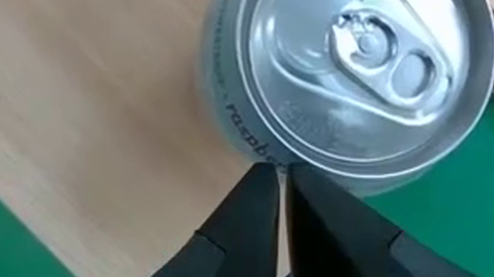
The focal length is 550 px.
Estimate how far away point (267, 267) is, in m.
0.07
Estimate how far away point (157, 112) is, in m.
0.23
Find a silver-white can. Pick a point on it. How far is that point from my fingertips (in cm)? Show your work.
Where the fingertips would meet: pixel (291, 193), depth ≈ 10.9 cm
Silver-white can: pixel (349, 56), depth ≈ 12.8 cm
Forward = object depth − fingertip depth = 12.8 − 10.9 = 1.9 cm
Right of the fingertips ≈ 1.5 cm
Down from the fingertips ≈ -2.8 cm
Distance = √(forward² + right² + down²) = √(1.9² + 1.5² + (-2.8)²) = 3.7 cm
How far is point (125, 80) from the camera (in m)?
0.22
